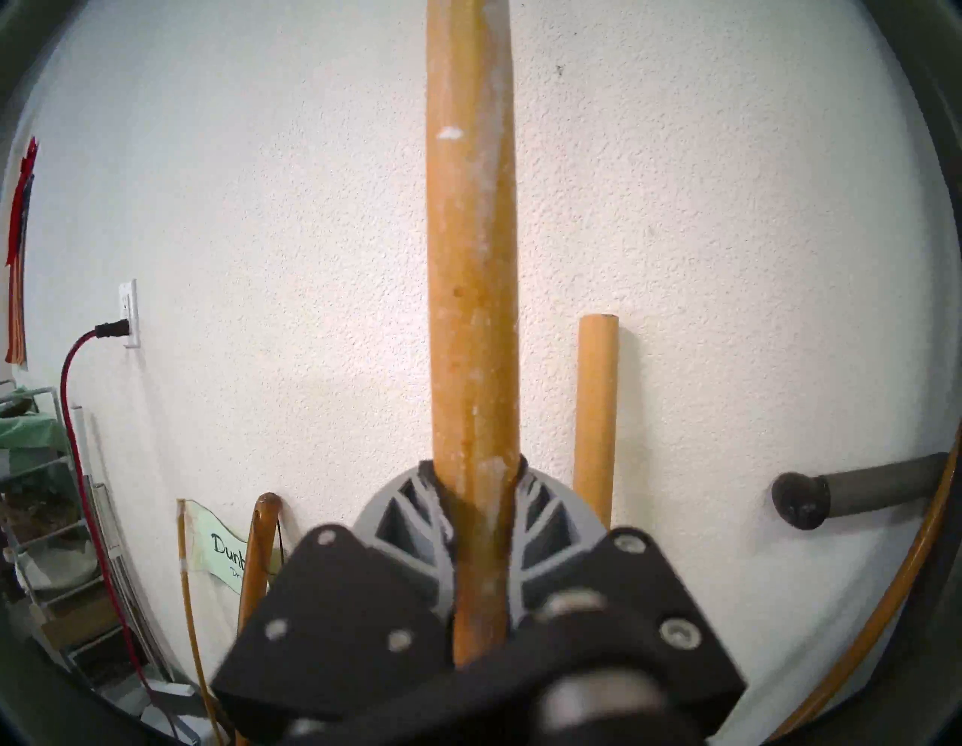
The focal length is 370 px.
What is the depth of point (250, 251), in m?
0.415
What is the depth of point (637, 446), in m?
0.302
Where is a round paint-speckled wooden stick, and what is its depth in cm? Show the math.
Location: (472, 231)
Endpoints: (430, 332), (517, 331)
Size in pixels = sqrt((517 - 430)^2 + (332 - 331)^2) = 87 px
Actual size ≈ 2.2 cm
Distance = focal length * actual size / size in pixels = 370 * 2.2 / 87 = 9.4 cm
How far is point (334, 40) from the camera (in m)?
0.342
